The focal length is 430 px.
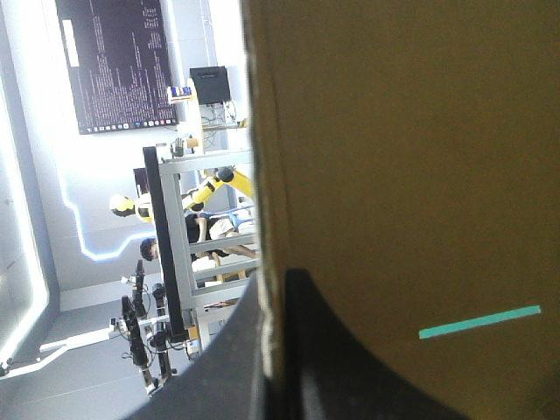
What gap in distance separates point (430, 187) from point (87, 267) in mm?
4994

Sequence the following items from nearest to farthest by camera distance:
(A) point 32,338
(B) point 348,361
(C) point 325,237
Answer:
(B) point 348,361 < (C) point 325,237 < (A) point 32,338

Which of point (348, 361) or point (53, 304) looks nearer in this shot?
point (348, 361)

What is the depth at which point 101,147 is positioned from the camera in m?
4.495

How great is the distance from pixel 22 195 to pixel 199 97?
1909mm

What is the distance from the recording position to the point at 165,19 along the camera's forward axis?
14.728 feet

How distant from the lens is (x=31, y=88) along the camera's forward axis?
168.22 inches

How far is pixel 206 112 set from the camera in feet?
13.620

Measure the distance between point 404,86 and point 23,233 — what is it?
4.705m

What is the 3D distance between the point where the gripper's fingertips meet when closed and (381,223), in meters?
0.048

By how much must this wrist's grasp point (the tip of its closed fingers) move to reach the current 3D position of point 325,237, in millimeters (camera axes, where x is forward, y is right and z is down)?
(25, 15, -15)

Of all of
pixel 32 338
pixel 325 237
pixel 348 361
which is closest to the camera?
pixel 348 361

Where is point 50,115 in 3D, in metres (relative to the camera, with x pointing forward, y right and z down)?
(4.344, -2.248, -0.731)

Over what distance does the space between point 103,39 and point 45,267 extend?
2.357 m

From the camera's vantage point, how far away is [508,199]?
15.2 cm

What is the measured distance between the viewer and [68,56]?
14.165 feet

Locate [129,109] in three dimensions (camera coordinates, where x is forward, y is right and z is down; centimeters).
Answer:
(451.9, -153.1, -81.9)

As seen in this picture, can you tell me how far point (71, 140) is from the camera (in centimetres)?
441.9

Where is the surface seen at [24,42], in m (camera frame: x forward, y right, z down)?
(4.208, -2.428, -1.408)

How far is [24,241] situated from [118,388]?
68.39 inches

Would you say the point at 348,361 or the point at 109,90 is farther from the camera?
the point at 109,90

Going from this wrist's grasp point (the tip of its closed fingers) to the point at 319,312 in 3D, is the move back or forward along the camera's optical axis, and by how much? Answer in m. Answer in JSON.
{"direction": "back", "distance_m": 0.029}

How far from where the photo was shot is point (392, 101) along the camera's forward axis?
14.4 centimetres

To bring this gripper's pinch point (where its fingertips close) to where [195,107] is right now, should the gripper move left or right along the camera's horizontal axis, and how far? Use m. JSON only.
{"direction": "left", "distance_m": 0.723}

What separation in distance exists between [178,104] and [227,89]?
29.99 inches

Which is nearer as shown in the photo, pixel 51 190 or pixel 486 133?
pixel 486 133

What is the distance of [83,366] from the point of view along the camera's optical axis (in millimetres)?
3647
